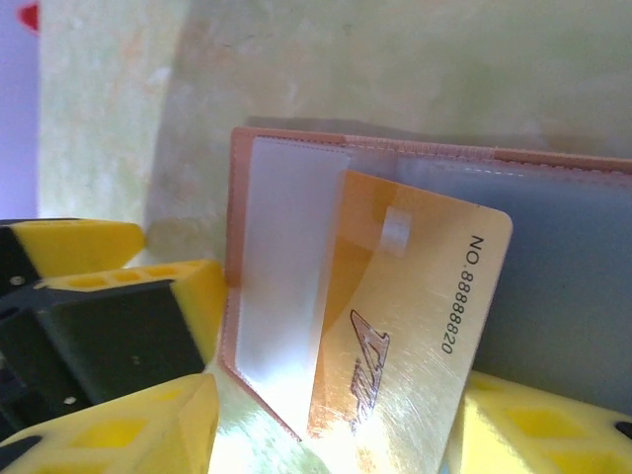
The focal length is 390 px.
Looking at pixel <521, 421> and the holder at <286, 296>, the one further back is the holder at <286, 296>.
